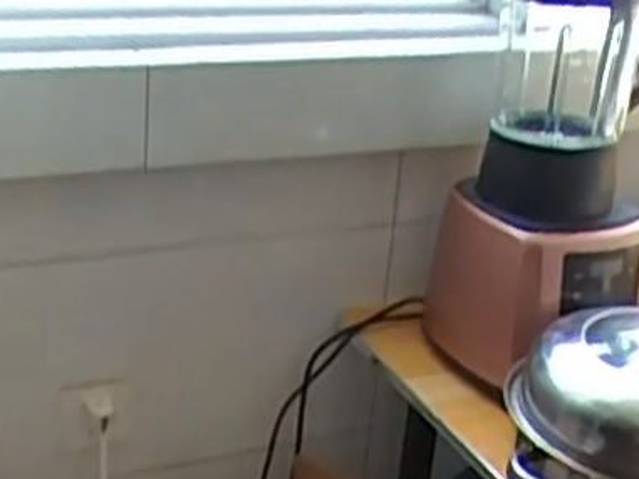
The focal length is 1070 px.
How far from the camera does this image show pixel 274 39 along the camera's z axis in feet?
4.107

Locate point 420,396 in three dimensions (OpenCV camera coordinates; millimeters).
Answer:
(108, 169, 1166)

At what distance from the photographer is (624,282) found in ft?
3.744

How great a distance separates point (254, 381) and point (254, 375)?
1.1 centimetres

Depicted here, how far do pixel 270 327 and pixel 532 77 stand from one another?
44.2 centimetres

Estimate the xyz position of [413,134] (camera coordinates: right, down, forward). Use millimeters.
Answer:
(108, -121, 1252)

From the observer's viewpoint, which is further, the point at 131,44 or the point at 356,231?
the point at 356,231

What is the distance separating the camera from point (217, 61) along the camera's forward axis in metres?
1.176

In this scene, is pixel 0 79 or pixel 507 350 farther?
pixel 507 350

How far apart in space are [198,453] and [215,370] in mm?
137

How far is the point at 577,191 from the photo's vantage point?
3.655 feet

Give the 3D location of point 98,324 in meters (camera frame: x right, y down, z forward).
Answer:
(-0.261, 0.100, 1.255)

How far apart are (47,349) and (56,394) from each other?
0.071m

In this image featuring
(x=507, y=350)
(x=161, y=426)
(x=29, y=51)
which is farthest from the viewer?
(x=161, y=426)

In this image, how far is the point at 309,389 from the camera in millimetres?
1324

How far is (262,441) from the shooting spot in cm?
144.7

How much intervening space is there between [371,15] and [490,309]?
35.9 centimetres

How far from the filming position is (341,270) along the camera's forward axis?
1358 millimetres

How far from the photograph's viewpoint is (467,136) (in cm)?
128.5

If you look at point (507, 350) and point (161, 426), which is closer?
point (507, 350)

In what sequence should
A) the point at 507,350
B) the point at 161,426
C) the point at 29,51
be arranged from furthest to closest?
the point at 161,426 > the point at 507,350 > the point at 29,51

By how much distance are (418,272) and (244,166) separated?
32.2 centimetres

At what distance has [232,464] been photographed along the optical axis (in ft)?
4.494
